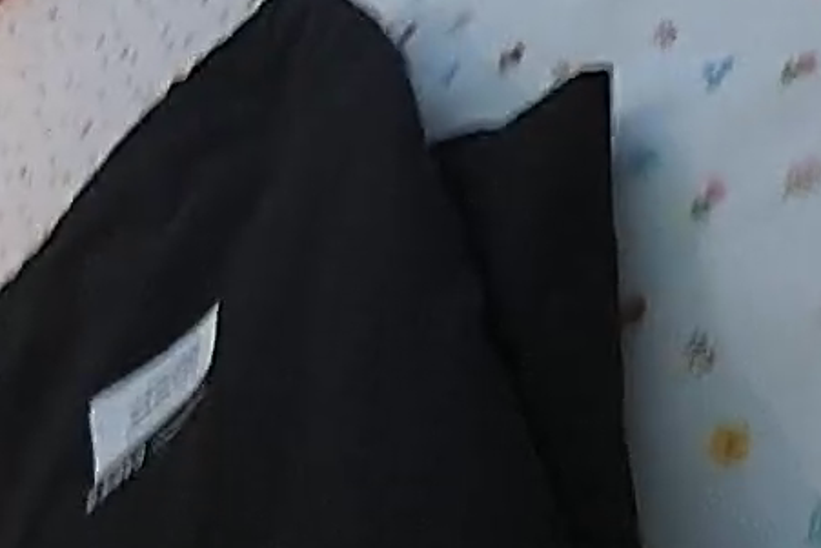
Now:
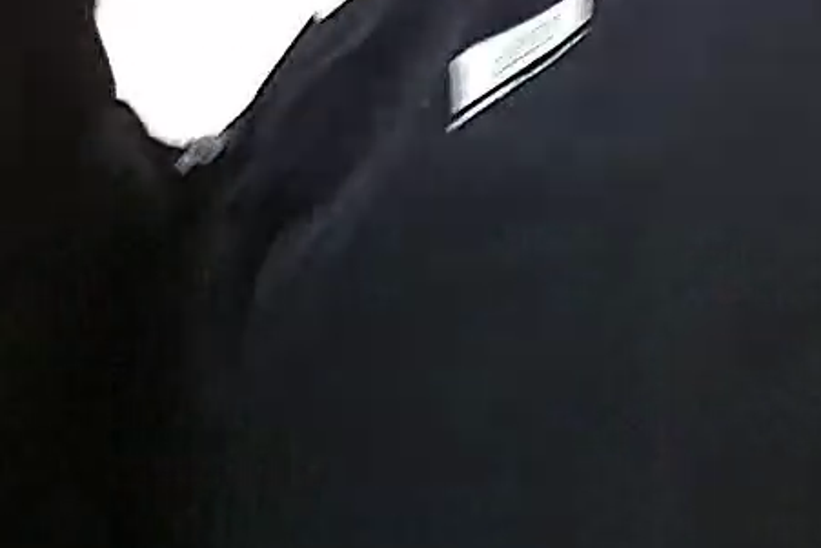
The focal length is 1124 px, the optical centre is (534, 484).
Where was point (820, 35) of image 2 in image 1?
[536, 443]
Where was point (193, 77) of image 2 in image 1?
out of view
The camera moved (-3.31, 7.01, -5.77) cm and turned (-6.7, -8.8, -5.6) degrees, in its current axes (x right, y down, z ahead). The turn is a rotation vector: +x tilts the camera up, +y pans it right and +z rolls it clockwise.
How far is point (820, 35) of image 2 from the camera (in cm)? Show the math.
Same point in image 1: (536, 443)
Lens distortion: too large to triangulate
Estimated depth ~ 21.5 cm
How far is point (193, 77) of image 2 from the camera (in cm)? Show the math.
Same point in image 1: out of view, so can't triangulate
Estimated depth ~ 58.7 cm
